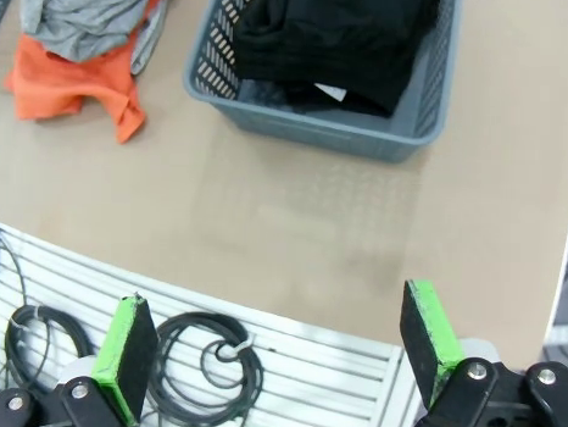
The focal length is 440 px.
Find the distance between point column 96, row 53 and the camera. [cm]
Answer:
45.8
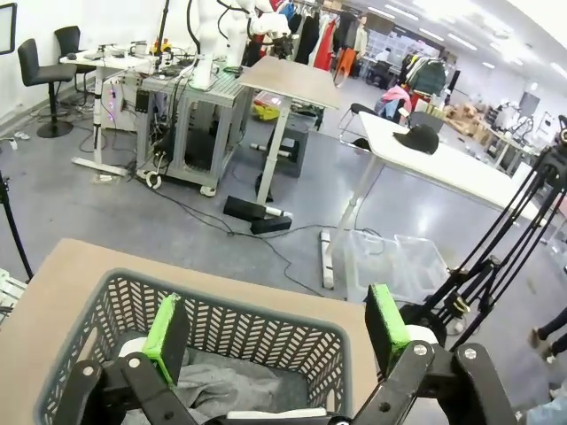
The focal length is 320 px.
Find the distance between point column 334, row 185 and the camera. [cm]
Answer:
283.3
